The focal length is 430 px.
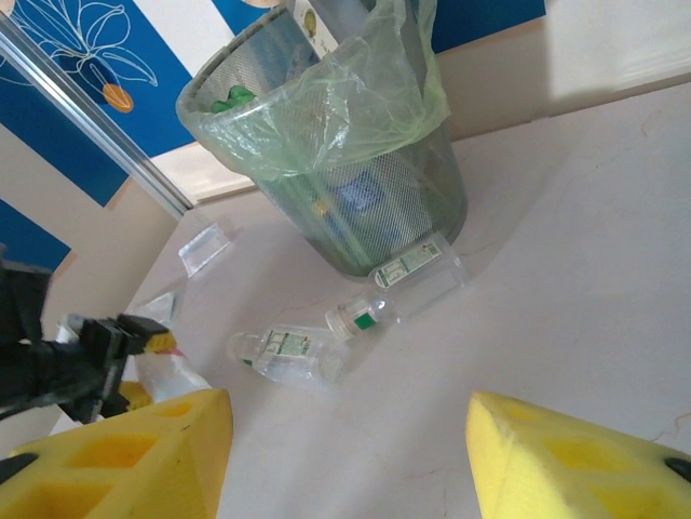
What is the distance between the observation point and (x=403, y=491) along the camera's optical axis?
37.7 cm

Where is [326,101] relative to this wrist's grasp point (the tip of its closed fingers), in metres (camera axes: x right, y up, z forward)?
(-0.015, 0.161, 0.246)

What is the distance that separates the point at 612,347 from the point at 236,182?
75.7 cm

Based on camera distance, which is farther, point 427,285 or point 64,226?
point 64,226

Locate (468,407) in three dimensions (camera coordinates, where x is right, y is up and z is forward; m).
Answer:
(0.117, -0.138, 0.397)

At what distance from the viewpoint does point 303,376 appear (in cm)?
45.1

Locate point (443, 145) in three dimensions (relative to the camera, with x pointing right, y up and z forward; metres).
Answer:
(0.107, 0.123, 0.456)

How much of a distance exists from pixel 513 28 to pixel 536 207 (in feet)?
0.776

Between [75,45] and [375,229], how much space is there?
25.84 inches

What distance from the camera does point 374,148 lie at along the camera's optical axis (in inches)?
15.02

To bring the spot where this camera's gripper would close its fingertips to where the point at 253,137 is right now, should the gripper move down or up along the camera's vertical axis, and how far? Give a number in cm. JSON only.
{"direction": "up", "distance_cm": 14.0}

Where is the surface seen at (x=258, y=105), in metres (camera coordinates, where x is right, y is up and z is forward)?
(-0.069, 0.125, 0.344)

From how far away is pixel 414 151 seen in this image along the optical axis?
42.3cm

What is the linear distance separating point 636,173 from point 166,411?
1.787ft

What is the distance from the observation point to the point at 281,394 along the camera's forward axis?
1.676 feet

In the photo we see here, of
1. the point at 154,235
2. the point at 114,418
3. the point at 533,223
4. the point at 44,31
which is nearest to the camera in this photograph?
the point at 114,418

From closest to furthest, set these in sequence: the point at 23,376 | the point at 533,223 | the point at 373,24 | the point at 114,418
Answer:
the point at 114,418 → the point at 373,24 → the point at 23,376 → the point at 533,223

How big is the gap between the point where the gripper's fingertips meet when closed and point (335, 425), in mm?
384

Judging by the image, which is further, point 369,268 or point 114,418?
point 369,268

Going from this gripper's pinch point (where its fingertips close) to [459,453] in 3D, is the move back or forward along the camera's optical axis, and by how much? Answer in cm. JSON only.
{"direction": "forward", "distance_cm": 28.1}

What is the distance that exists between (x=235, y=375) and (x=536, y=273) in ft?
1.293

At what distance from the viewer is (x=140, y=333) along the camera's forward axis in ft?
1.470

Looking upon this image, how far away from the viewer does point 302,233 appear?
52.1cm

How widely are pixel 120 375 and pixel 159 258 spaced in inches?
19.70

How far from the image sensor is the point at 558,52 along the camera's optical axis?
549 millimetres

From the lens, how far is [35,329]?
360 mm
